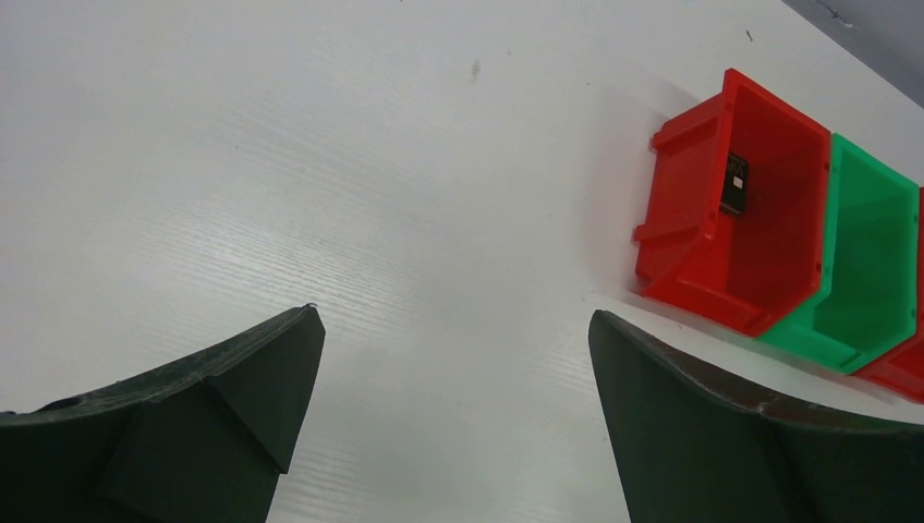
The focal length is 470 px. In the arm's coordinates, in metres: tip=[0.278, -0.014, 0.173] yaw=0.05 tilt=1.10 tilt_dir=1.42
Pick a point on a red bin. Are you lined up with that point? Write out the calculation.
Red bin: at (729, 234)
Going straight down, the gripper lands at: (369, 332)
Gap right in the image: about 0.327 m
Gap up in the image: about 0.095 m
Image right, in the arm's axes = (cos(yaw), sin(yaw)) = (cos(0.05), sin(0.05)) = (0.999, 0.050)
Image up, in the arm's axes = (-sin(yaw), cos(yaw)) = (-0.050, 0.999)
Move = gap right * image right + gap up * image up = 0.327 * (0.999, 0.050) + 0.095 * (-0.050, 0.999) = (0.322, 0.111) m
Target = tip + move = (0.278, -0.014) + (0.322, 0.111) = (0.600, 0.097) m
Distance to move = sqrt(0.322^2 + 0.111^2) = 0.341 m
Lined up (within 0.02 m)? 0.341 >= 0.02, so no
